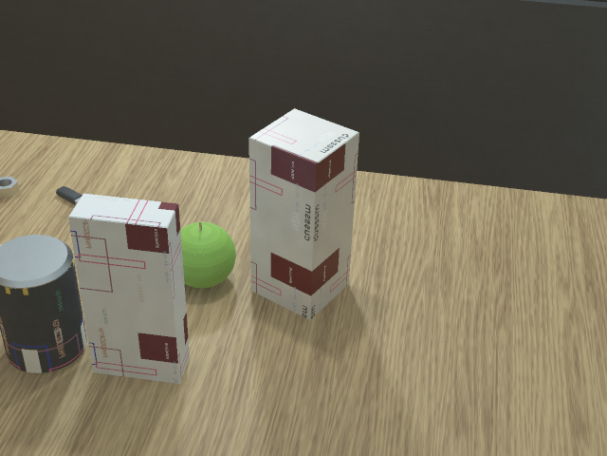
The depth at the box seen at (302, 210) is 31.9 in.
The can seen at (40, 304) sits 30.0 in from the camera.
The picture puts pixel (58, 306) at a depth of 30.5 in.
Taking depth into account, the box seen at (302, 210) and the can seen at (40, 304) are 9.6 in apart.
Relative to the camera, pixel (221, 21) sits at a depth of 50.4 in.
